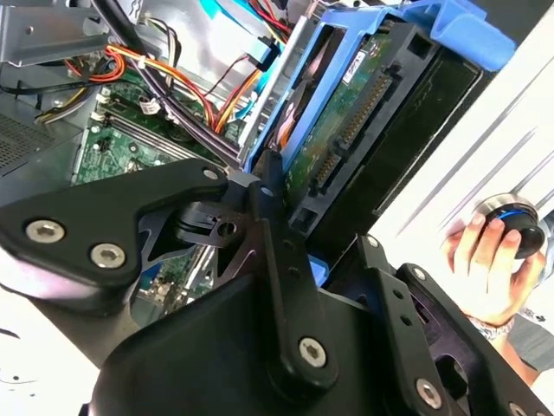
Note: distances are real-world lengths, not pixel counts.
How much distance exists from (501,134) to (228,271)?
1.264 ft

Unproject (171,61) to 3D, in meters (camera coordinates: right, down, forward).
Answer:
(-0.087, -0.120, 0.285)

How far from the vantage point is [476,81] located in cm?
9.9

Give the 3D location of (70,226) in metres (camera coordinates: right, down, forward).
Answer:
(-0.042, 0.004, 0.069)

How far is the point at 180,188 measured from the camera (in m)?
0.096

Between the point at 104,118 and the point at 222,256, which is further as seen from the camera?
the point at 104,118

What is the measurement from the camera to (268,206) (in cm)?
10.9

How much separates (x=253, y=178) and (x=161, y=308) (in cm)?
36.2

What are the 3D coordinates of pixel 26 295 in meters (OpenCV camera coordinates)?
(-0.046, 0.017, 0.063)

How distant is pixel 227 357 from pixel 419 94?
9.0 cm

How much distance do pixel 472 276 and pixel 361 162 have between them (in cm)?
36.5

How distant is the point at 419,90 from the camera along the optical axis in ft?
0.337

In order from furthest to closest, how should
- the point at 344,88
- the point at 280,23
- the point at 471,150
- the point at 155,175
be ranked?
the point at 471,150, the point at 280,23, the point at 344,88, the point at 155,175

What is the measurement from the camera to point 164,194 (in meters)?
0.091

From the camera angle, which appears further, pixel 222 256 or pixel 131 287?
pixel 222 256

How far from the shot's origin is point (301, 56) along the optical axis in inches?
7.91

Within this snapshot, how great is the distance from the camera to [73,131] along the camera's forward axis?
371 mm

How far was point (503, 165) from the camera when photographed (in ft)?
1.270

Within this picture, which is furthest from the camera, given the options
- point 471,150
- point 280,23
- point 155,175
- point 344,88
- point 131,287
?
point 471,150

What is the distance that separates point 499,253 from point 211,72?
367 mm

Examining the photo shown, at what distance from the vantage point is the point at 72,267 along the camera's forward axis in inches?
2.43

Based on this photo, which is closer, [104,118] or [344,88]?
[344,88]

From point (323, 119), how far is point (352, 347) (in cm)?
8.8
